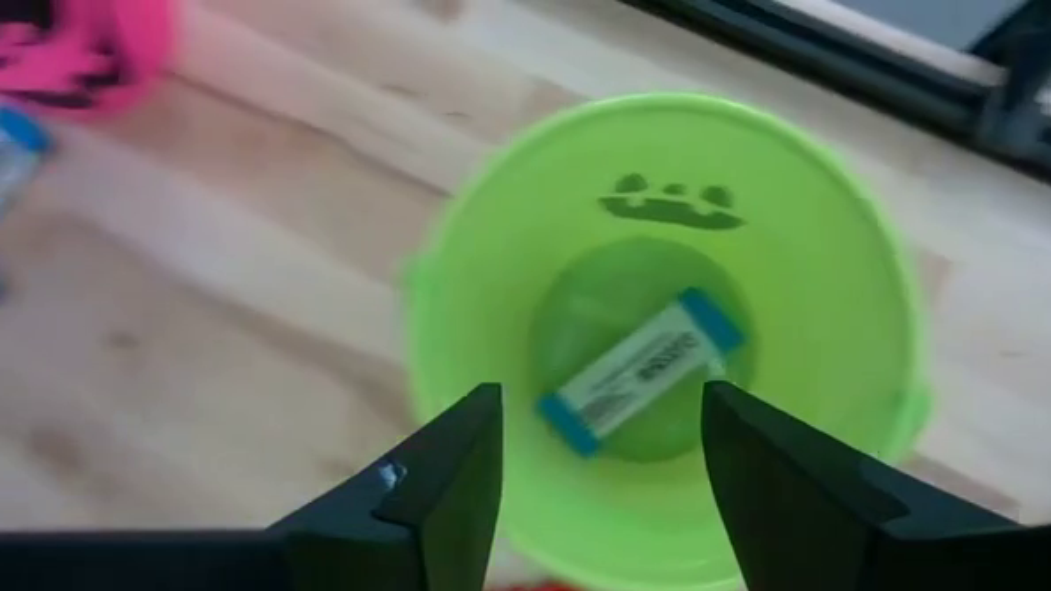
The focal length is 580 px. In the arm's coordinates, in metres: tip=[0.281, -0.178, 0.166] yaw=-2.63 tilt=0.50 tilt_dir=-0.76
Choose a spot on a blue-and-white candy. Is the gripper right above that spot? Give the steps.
Blue-and-white candy: pixel (639, 370)
Spot straight below the gripper: (644, 397)
Offset right in the image ≈ -0.002 m
Offset up in the image ≈ 0.013 m
Image right, in the arm's axes = (cos(yaw), sin(yaw)) = (cos(-2.63), sin(-2.63)) = (-0.872, -0.490)
Image up, in the arm's axes = (-sin(yaw), cos(yaw)) = (0.490, -0.872)
Move = offset right × image right + offset up × image up = -0.002 × (-0.872, -0.490) + 0.013 × (0.490, -0.872) = (0.008, -0.010) m
Target = tip + move = (0.281, -0.178) + (0.008, -0.010) = (0.289, -0.188) m
Distance to move = √(0.008² + (-0.010)²) = 0.013 m
Lined up (within 0.02 m)? 0.013 < 0.02, so yes
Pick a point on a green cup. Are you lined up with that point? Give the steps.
Green cup: pixel (814, 301)
Spot straight below the gripper: (644, 397)
Offset right in the image ≈ 0.062 m
Offset up in the image ≈ 0.035 m
Image right, in the arm's axes = (cos(yaw), sin(yaw)) = (cos(-2.63), sin(-2.63)) = (-0.872, -0.490)
Image up, in the arm's axes = (-sin(yaw), cos(yaw)) = (0.490, -0.872)
Move = offset right × image right + offset up × image up = 0.062 × (-0.872, -0.490) + 0.035 × (0.490, -0.872) = (-0.037, -0.061) m
Target = tip + move = (0.281, -0.178) + (-0.037, -0.061) = (0.244, -0.239) m
Distance to move = √((-0.037)² + (-0.061)²) = 0.071 m
Lined up (within 0.02 m)? 0.071 ≥ 0.02, so no
